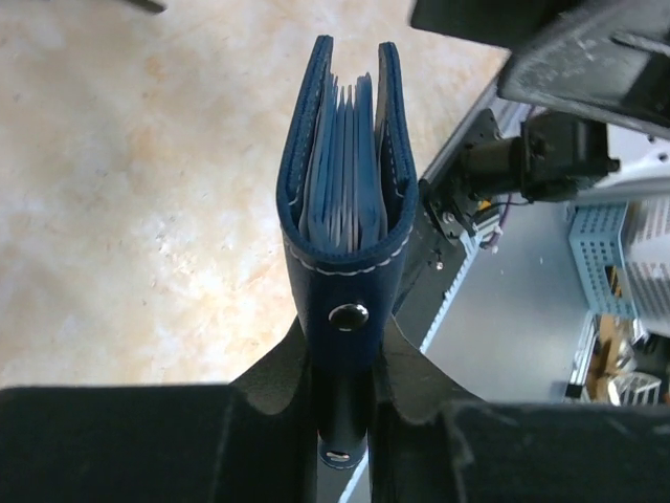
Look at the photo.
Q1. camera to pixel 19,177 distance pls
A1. Roughly 0.221 metres

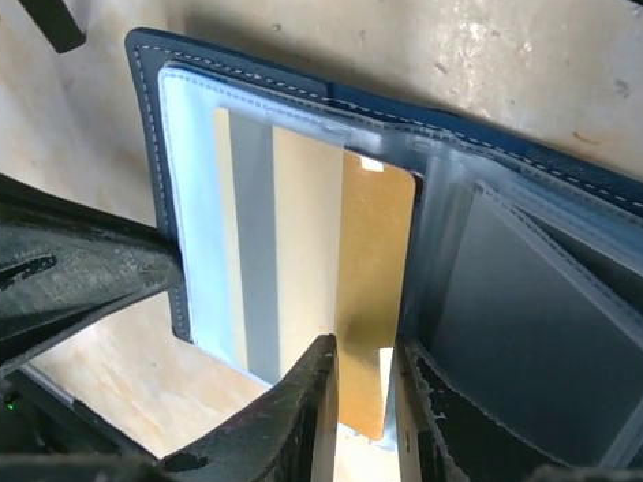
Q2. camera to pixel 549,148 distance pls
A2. Roughly 0.106 metres

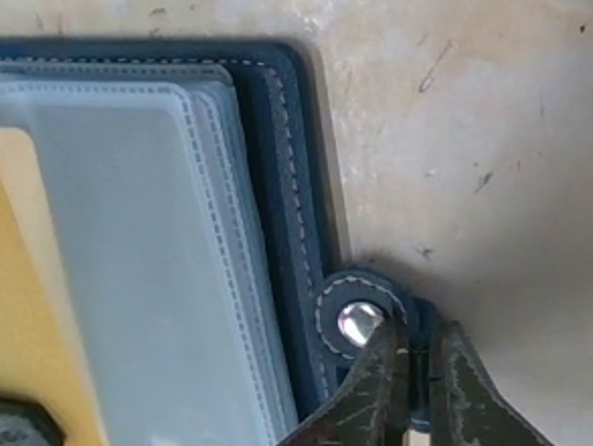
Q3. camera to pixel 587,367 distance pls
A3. Roughly 0.138 metres

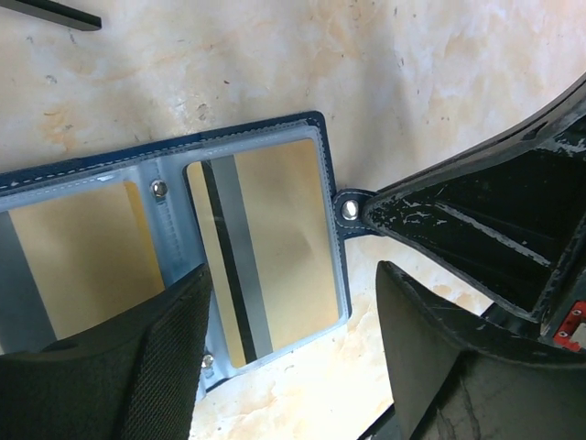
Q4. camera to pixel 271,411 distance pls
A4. Roughly 0.190 metres

